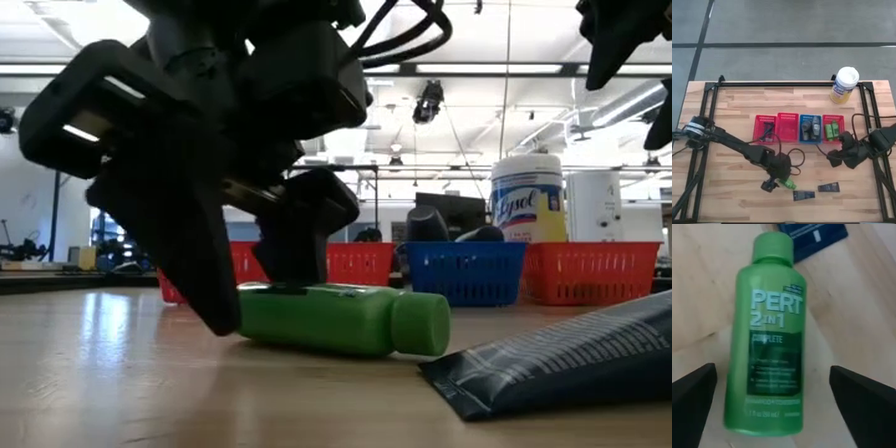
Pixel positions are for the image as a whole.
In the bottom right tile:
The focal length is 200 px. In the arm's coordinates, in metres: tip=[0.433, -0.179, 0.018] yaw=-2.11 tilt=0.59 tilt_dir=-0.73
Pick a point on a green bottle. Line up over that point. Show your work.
Green bottle: pixel (768, 330)
Spot straight below the gripper: (773, 373)
Offset right in the picture ≈ -0.008 m
Offset up in the picture ≈ 0.016 m
Picture right, in the arm's axes = (cos(yaw), sin(yaw)) = (cos(-2.11), sin(-2.11)) = (-0.513, -0.858)
Picture up, in the arm's axes = (-sin(yaw), cos(yaw)) = (0.858, -0.513)
Move = offset right × picture right + offset up × picture up = -0.008 × (-0.513, -0.858) + 0.016 × (0.858, -0.513) = (0.018, -0.001) m
Goal = tip + move = (0.433, -0.179) + (0.018, -0.001) = (0.451, -0.180) m
Distance to move = √(0.018² + (-0.001)²) = 0.018 m
Lined up before moving (within 0.02 m)? 0.018 < 0.02, so yes
